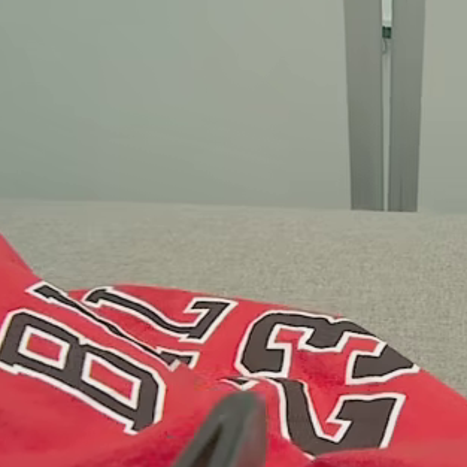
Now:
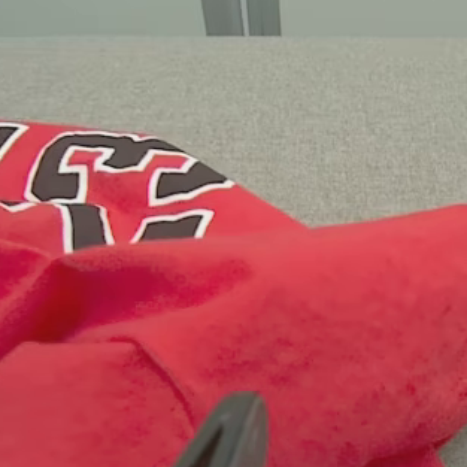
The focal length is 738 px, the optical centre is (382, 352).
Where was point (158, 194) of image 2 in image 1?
[354, 375]
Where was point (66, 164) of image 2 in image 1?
[273, 341]
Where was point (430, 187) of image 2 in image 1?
out of view
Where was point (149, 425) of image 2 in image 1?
out of view
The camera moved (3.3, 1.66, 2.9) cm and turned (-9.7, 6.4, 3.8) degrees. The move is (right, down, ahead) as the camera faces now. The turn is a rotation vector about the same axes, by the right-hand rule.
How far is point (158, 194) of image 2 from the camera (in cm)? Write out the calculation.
Match in image 1: (354, 375)
Lens distortion: small
Without the rotation = (354, 375) rotated by (9.7, -6.4, -3.8) degrees = (267, 254)
Disparity in x = 267 − 158 = 109 px
Pixels from centre = 267 − 382 = -115 px
Depth = (focal length × move right − pixels from centre × move ahead) / disparity = (738 × 3.3 − (-115) × 2.9) / 109 = (2435.4 − (-333.5)) / 109 = 2768.9 / 109 = 25.4 cm
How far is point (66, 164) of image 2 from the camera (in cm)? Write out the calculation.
Match in image 1: (273, 341)
Lens distortion: small
Without the rotation = (273, 341) rotated by (9.7, -6.4, -3.8) degrees = (180, 223)
Disparity in x = 180 − 66 = 114 px
Pixels from centre = 180 − 382 = -202 px
Depth = (focal length × move right − pixels from centre × move ahead) / disparity = (738 × 3.3 − (-202) × 2.9) / 114 = (2435.4 − (-585.8)) / 114 = 3021.2 / 114 = 26.5 cm
